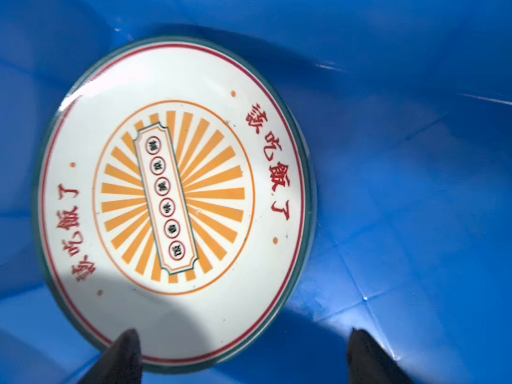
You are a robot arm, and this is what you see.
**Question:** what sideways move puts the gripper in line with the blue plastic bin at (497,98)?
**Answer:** Right by 0.148 metres.

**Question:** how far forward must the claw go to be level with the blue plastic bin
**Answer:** Approx. 0.116 metres.

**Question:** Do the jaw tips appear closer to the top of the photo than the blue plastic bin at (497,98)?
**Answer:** No.

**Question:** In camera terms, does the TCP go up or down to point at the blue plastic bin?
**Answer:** Up.

